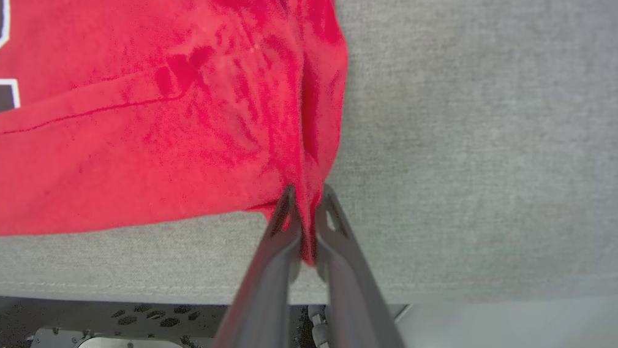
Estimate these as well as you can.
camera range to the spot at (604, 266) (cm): 12.7
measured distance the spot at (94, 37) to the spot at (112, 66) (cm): 1.4
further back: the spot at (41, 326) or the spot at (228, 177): spot at (41, 326)
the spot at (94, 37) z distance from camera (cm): 11.8
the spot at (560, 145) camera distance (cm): 11.7
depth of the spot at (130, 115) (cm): 12.1
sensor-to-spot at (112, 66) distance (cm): 11.9
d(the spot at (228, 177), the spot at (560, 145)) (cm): 13.4
